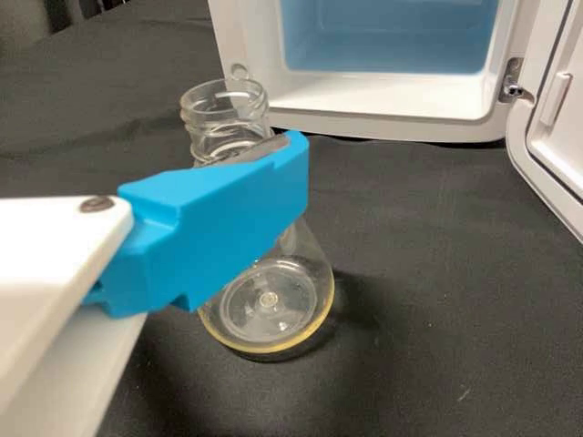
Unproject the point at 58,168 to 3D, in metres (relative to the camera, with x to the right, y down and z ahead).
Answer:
(-0.231, -0.051, 0.405)

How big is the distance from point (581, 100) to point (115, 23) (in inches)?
33.25

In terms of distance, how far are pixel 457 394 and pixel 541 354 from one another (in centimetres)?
5.1

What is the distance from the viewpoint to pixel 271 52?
0.402 meters

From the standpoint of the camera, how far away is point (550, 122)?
0.267 m

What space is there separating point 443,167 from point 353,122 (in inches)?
3.57

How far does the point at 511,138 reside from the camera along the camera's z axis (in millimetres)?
309

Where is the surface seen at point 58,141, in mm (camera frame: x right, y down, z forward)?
(-257, -87, 449)

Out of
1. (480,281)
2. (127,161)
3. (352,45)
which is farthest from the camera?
(352,45)

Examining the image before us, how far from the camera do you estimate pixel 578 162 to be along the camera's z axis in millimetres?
252

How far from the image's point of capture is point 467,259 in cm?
25.7

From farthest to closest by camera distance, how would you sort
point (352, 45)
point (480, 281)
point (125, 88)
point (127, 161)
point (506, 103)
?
1. point (125, 88)
2. point (352, 45)
3. point (127, 161)
4. point (506, 103)
5. point (480, 281)

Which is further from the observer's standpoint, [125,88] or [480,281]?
[125,88]

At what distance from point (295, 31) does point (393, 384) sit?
38.4 centimetres

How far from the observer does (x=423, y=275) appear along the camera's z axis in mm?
252

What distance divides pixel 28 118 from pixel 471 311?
545mm

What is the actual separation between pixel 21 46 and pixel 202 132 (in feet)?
3.281

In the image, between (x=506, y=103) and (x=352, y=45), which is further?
(x=352, y=45)

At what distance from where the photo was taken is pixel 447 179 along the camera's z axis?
318mm

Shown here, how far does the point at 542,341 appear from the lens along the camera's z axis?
211 mm

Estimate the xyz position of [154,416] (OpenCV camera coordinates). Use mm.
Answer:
(-69, 102, 206)

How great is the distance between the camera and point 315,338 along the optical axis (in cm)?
22.8
